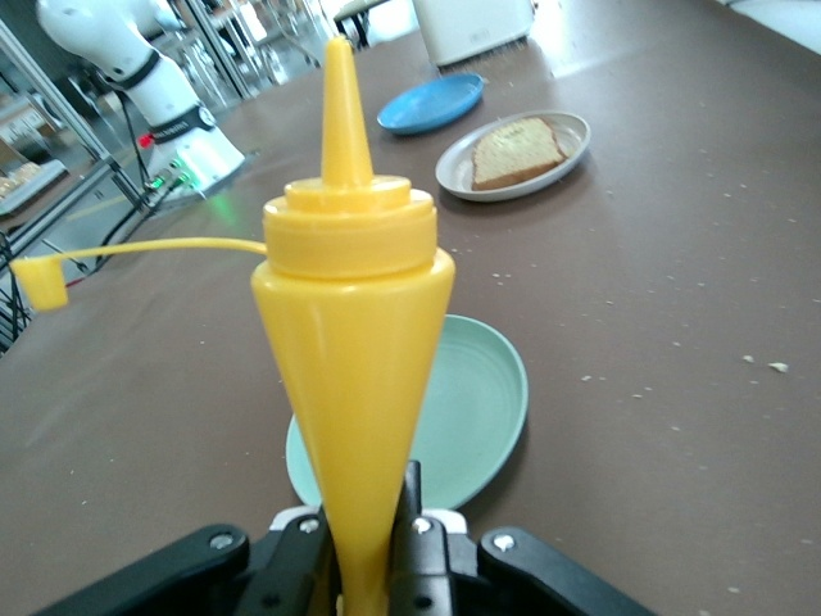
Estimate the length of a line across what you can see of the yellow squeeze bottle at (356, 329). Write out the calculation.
Actual span ≈ 3.9 cm
Edges: (260, 310), (436, 345)
Span in pixels = √((436 - 260)² + (345 - 310)²) = 179 px
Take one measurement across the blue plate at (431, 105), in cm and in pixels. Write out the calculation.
Actual span ≈ 18.8 cm
Edges: (380, 124), (482, 86)
Span in pixels = √((482 - 380)² + (124 - 86)²) = 109 px
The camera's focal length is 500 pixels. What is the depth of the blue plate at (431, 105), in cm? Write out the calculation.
Distance = focal length × actual span / span in pixels = 500 × 18.8 / 109 = 86.2 cm
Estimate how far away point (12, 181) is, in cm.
171.6
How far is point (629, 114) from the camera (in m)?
0.65
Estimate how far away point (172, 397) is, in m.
0.55
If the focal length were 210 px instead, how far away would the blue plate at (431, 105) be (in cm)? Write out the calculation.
Distance = focal length × actual span / span in pixels = 210 × 18.8 / 109 = 36.2 cm
